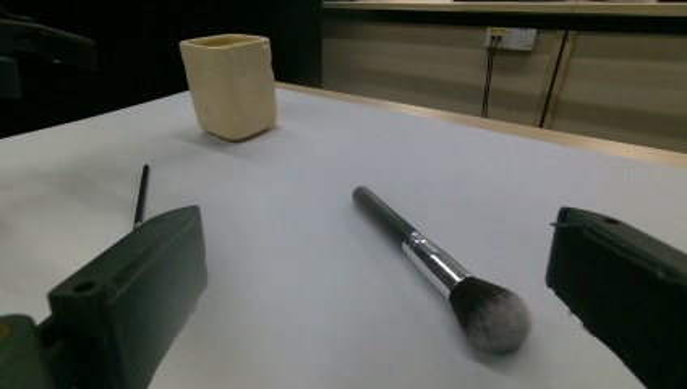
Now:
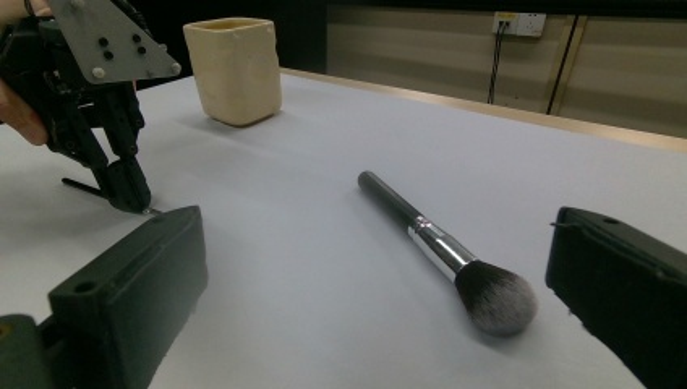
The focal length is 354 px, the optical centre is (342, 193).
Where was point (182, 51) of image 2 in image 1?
[178, 67]
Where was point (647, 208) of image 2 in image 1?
[638, 222]
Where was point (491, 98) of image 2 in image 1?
[485, 111]
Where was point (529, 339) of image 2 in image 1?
[524, 356]
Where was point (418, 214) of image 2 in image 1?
[413, 230]
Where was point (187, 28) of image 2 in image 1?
[183, 44]
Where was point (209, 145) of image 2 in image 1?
[205, 160]
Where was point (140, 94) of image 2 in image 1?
[137, 109]
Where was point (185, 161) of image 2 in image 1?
[180, 176]
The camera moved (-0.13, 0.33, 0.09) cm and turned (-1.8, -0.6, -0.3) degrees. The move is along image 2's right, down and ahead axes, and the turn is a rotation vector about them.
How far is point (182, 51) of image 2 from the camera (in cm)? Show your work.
In image 1: (178, 67)
Lens distortion: small
Corrected for the turn = (178, 67) rotated by (1.8, 0.6, 0.3) degrees = (181, 54)
Disparity in y = 54 - 51 = 3 px, too small to triangulate
Depth ≈ 89.0 cm
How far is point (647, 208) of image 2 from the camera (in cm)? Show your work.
In image 1: (638, 222)
Lens distortion: small
Corrected for the turn = (638, 222) rotated by (1.8, 0.6, 0.3) degrees = (644, 213)
Disparity in y = 213 - 208 = 5 px, too small to triangulate
Depth ≈ 25.9 cm
